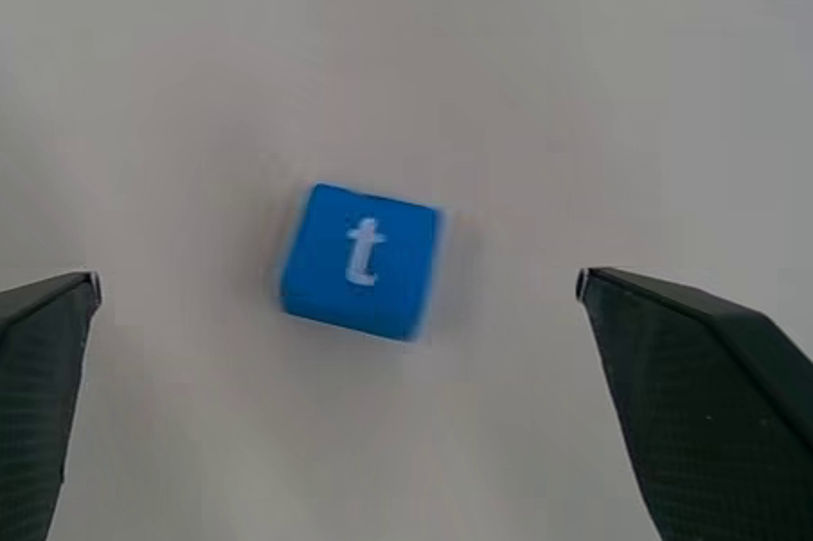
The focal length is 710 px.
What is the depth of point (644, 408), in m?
0.085
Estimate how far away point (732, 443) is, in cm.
6.8
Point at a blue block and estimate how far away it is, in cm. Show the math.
Location: (358, 270)
Edges: (294, 244), (430, 278)
Span in the image = sqrt((430 - 294)^2 + (278 - 244)^2) = 140 px
True span ≈ 3.3 cm
Depth = focal length * true span / span in the image = 710 * 3.3 / 140 = 16.7 cm
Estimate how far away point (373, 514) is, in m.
0.146
